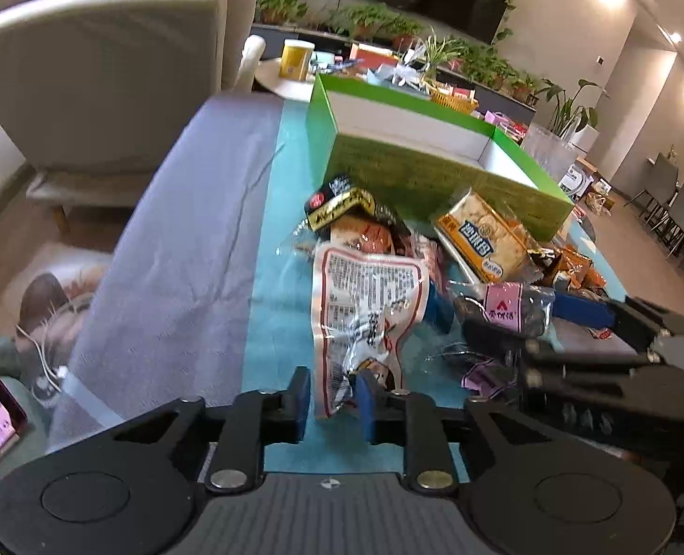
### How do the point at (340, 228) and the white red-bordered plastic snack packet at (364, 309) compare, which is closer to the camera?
white red-bordered plastic snack packet at (364, 309)

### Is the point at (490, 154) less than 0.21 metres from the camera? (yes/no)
no

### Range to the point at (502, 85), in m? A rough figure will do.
2.32

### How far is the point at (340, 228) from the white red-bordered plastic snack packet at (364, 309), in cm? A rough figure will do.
8

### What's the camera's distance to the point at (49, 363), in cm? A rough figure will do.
56

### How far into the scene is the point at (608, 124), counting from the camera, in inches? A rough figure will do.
116

